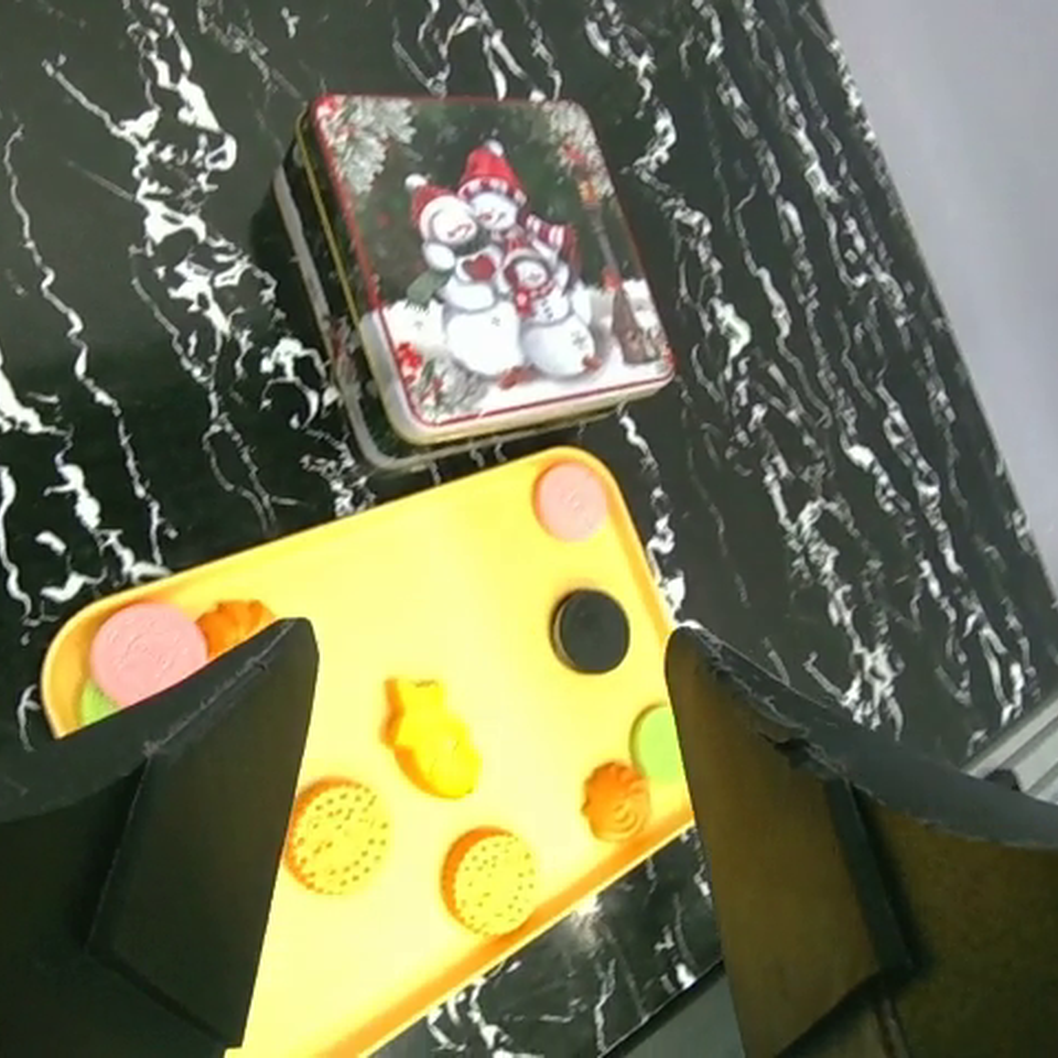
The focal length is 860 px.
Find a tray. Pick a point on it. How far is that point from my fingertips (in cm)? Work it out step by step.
Where the fingertips would meet: pixel (492, 648), depth ~ 14.9 cm
Tray: pixel (444, 583), depth ~ 43.8 cm
Ahead = object depth - fingertip depth = 43.8 - 14.9 = 28.9 cm
Right of the fingertips ~ -2.8 cm
Down from the fingertips ~ 0.4 cm
Total distance = sqrt(ahead**2 + right**2 + down**2) = sqrt(28.9**2 + (-2.8)**2 + 0.4**2) = 29.0 cm
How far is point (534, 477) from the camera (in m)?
0.48
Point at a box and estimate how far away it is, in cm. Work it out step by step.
Location: (472, 276)
Opposite edges: (413, 99), (525, 431)
Size in the image = sqrt((525 - 413)**2 + (431 - 99)**2) = 350 px
Real size ~ 17.2 cm
Distance from the camera = focal length * real size / size in the image = 860 * 17.2 / 350 = 42.3 cm
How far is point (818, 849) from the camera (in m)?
0.08
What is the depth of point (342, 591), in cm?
41.1
